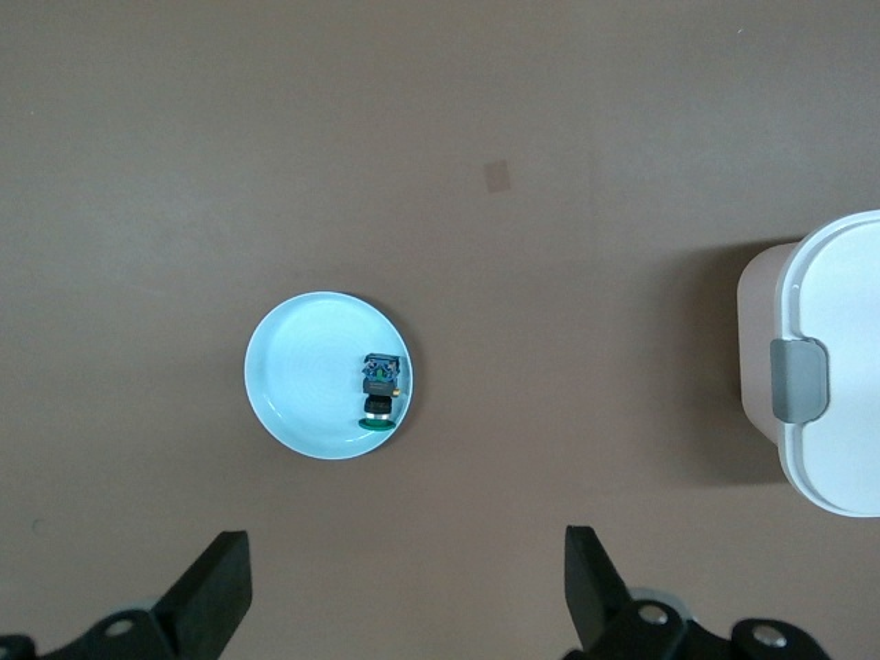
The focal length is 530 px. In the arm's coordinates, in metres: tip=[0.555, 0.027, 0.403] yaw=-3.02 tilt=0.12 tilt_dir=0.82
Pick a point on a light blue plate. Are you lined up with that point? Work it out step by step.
Light blue plate: pixel (310, 347)
Going straight down, the gripper lands at: (470, 329)
Offset right in the image: about -0.176 m
Offset up in the image: about -0.017 m
Image right, in the arm's axes = (cos(yaw), sin(yaw)) = (cos(-3.02), sin(-3.02)) = (-0.993, -0.121)
Image up, in the arm's axes = (-sin(yaw), cos(yaw)) = (0.121, -0.993)
Move = offset right * image right + offset up * image up = -0.176 * (-0.993, -0.121) + (-0.017) * (0.121, -0.993) = (0.173, 0.038) m
Goal = tip + move = (0.555, 0.027) + (0.173, 0.038) = (0.728, 0.065) m
Distance to move = sqrt(0.173^2 + 0.038^2) = 0.177 m
Lined up (within 0.02 m)? 0.177 >= 0.02, so no
